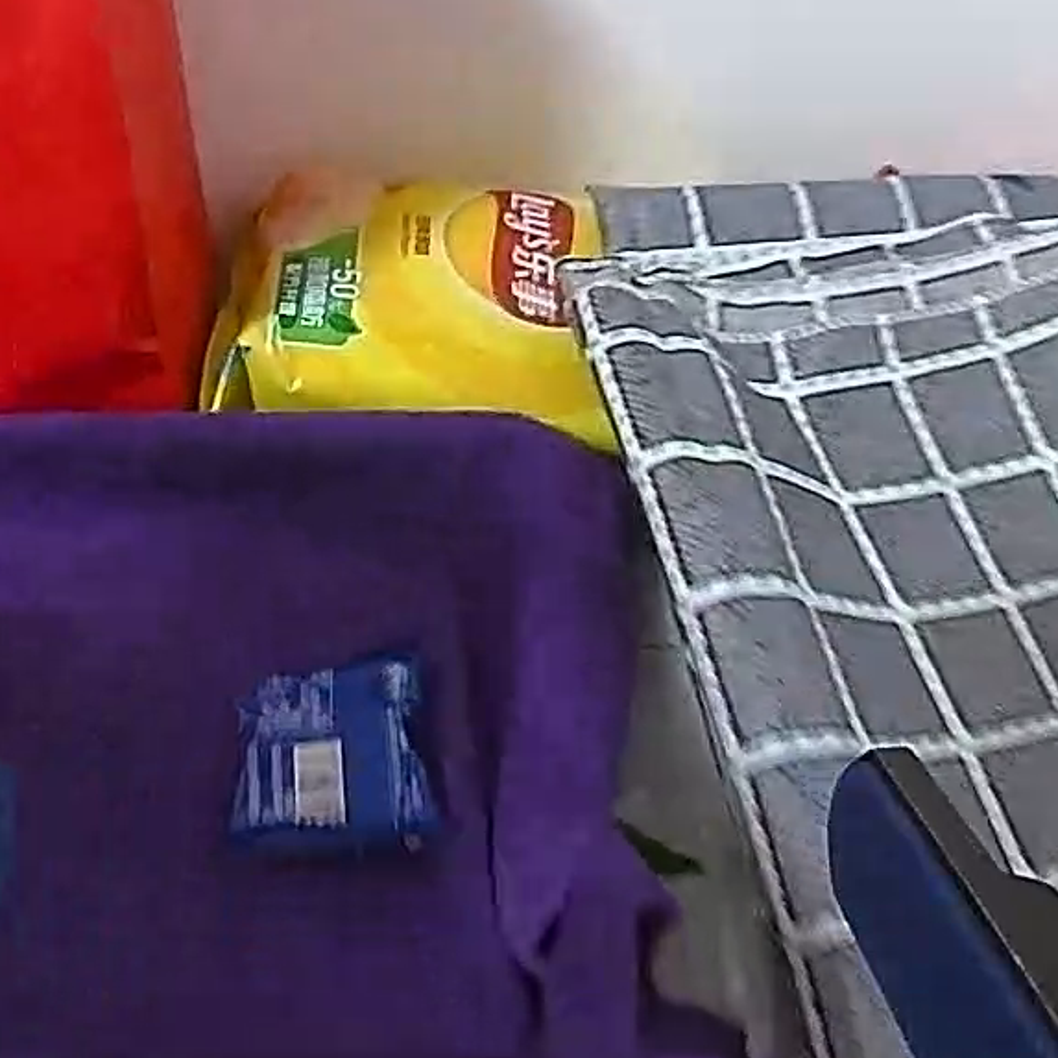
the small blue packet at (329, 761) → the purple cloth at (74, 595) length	0.10 m
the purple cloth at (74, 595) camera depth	0.32 m
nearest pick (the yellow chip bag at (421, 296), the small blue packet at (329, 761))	The small blue packet
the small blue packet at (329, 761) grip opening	0.04 m
